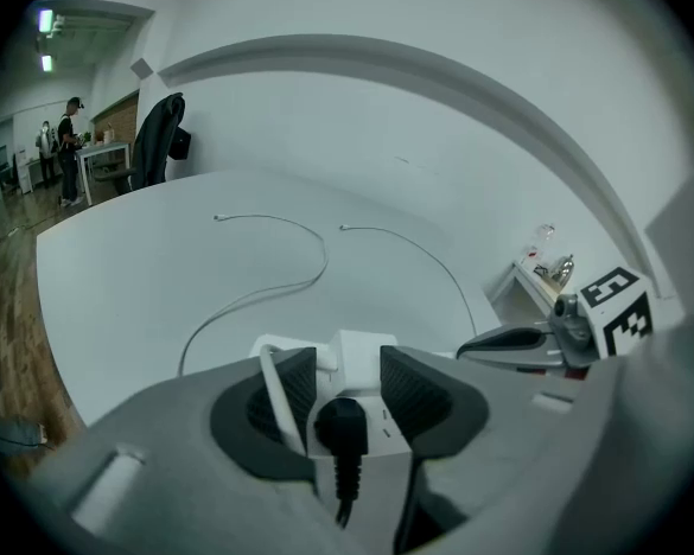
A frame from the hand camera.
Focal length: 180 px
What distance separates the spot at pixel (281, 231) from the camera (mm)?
352mm
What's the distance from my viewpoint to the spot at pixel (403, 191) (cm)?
86.3cm
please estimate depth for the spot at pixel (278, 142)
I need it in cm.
87.9cm
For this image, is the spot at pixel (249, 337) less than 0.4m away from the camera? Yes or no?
yes
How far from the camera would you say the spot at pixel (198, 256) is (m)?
0.227m
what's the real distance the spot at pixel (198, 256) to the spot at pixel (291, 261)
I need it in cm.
14.7cm
